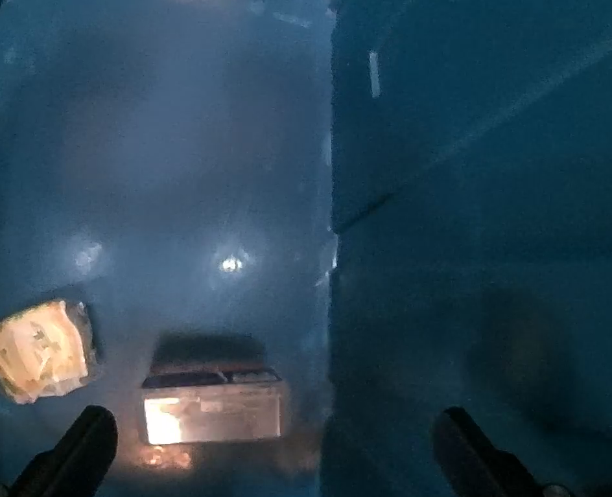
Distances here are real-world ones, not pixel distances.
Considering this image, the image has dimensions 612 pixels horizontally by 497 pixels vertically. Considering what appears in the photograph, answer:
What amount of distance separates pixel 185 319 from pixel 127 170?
0.383 ft

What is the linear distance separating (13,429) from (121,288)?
145mm

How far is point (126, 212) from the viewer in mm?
263

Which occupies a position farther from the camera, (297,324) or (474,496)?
(297,324)

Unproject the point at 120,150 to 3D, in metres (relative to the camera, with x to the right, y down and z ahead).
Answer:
(-0.135, -0.076, 0.268)

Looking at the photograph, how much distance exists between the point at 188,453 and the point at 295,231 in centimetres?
17.8

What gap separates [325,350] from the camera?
0.282 metres

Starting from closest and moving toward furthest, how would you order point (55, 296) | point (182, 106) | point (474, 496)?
point (474, 496) < point (55, 296) < point (182, 106)

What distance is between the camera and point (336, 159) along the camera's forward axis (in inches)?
11.71

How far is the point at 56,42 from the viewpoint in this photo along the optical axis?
0.878 ft

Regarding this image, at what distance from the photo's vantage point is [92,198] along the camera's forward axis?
10.19 inches

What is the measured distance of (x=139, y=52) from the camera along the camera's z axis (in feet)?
0.926

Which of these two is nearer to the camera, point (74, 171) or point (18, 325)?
point (18, 325)

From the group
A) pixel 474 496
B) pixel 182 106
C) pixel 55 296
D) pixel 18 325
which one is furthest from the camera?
pixel 182 106

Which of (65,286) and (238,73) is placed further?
(238,73)

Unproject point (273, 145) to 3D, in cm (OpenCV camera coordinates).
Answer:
(-2.4, -7.8, 29.4)

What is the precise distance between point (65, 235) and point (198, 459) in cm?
18.9

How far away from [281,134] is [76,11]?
230 millimetres

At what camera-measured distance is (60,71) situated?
0.266m

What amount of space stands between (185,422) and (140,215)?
14.6 centimetres

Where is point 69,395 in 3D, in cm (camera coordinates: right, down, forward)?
(-16.8, 10.1, 23.4)

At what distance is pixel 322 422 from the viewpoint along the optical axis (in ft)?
0.900

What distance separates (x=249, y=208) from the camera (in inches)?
11.12
